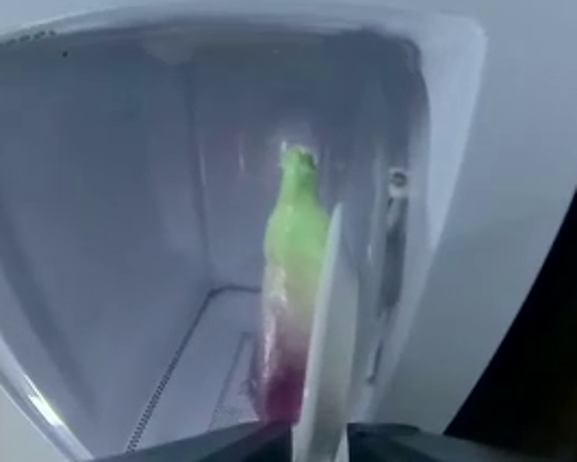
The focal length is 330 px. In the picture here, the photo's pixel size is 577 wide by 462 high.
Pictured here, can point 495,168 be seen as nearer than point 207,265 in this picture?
Yes

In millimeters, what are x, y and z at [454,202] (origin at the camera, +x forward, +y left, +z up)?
(72, -39, 7)

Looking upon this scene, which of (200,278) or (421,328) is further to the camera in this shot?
(200,278)

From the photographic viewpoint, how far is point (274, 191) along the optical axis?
354 mm

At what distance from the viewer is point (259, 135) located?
325 millimetres

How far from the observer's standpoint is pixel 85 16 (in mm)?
72

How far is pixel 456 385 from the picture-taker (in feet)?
0.317

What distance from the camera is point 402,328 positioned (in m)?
0.098

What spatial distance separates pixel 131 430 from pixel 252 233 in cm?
23.9

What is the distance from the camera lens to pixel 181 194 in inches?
12.57

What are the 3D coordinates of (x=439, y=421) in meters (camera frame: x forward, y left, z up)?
(0.107, -0.058, -0.074)

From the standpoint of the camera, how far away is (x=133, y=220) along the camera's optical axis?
0.821ft

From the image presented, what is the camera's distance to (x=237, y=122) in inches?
12.58

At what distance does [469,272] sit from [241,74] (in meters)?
0.282

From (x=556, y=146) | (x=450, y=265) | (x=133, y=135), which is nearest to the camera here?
(x=556, y=146)

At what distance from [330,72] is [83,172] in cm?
21.7

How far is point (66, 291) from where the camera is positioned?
173 millimetres

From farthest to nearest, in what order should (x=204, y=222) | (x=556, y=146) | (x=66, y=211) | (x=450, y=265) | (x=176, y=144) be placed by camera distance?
(x=204, y=222) > (x=176, y=144) > (x=66, y=211) > (x=450, y=265) > (x=556, y=146)

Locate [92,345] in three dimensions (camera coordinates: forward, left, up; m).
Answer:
(0.194, 0.131, -0.073)

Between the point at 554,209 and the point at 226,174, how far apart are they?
12.45 inches

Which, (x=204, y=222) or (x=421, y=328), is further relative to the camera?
(x=204, y=222)

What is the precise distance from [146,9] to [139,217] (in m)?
0.213

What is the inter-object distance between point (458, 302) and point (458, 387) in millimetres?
38
